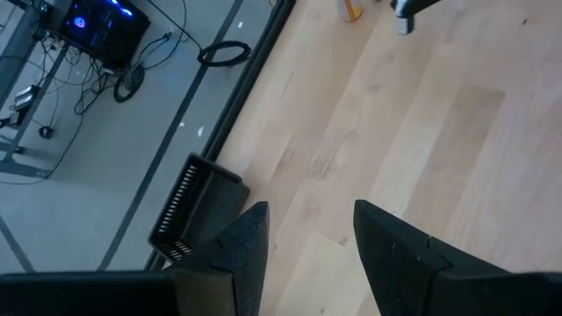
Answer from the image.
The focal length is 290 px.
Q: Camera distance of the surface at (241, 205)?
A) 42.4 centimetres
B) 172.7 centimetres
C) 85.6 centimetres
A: A
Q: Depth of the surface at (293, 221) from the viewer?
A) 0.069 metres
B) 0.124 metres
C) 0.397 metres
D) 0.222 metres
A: C
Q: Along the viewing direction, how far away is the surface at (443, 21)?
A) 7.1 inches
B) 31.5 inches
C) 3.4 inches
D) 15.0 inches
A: D
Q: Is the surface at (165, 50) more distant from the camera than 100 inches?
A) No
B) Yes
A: A
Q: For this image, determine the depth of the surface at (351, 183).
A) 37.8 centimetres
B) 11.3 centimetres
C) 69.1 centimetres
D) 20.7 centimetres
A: A
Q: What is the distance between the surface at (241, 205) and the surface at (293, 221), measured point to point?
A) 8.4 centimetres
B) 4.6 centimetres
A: A
